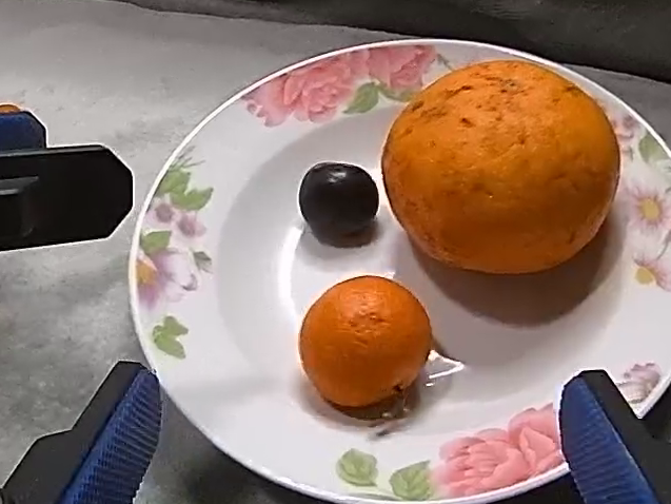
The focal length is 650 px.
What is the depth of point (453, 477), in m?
0.144
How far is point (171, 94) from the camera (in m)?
0.301
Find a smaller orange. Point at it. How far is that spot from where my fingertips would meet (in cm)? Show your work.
Where the fingertips would meet: pixel (360, 385), depth ≈ 12.9 cm
Smaller orange: pixel (364, 337), depth ≈ 16.1 cm
Forward = object depth - fingertip depth = 16.1 - 12.9 = 3.2 cm
Right of the fingertips ≈ 0.1 cm
Down from the fingertips ≈ -0.4 cm
Distance = sqrt(forward^2 + right^2 + down^2) = sqrt(3.2^2 + 0.1^2 + (-0.4)^2) = 3.2 cm
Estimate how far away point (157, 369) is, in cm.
16.6
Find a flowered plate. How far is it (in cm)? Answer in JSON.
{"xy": [224, 266], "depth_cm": 21.0}
